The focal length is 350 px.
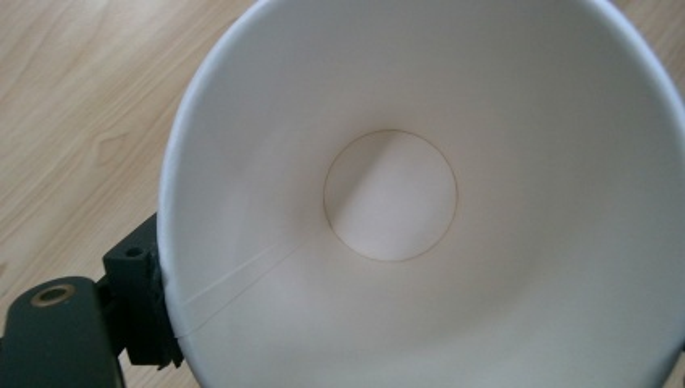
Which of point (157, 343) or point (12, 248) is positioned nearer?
point (157, 343)

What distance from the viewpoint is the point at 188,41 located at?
0.657 feet

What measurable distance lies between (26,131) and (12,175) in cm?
2.4

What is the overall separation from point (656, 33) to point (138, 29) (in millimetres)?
322

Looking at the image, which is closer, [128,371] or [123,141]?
[128,371]

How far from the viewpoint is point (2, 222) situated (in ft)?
0.567

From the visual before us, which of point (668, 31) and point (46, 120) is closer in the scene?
point (46, 120)

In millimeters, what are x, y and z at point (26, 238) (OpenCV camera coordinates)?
(-156, 22, 172)

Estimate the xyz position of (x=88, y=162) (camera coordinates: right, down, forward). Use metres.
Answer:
(-0.133, -0.017, 0.182)

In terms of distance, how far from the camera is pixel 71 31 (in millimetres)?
195

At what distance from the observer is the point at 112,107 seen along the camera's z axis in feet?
0.620

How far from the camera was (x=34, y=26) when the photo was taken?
19.5 centimetres

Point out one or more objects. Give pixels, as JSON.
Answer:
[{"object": "cup", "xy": [420, 201]}]

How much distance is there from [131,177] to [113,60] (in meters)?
0.069

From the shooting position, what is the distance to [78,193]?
0.179 m

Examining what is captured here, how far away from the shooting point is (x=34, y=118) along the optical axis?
0.604ft

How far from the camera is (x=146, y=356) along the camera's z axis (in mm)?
62

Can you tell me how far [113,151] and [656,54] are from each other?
330 mm
